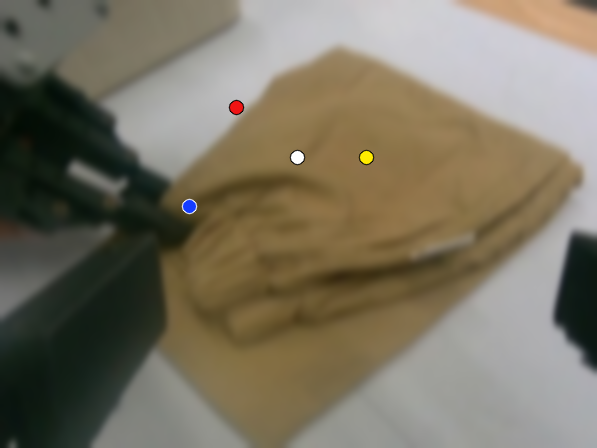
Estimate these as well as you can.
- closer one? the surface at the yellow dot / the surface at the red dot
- The surface at the yellow dot
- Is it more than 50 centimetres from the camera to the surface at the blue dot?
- No
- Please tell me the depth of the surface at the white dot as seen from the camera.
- Around 20.8 centimetres
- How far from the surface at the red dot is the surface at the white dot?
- Around 11.9 centimetres
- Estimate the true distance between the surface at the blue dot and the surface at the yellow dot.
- Around 9.9 centimetres
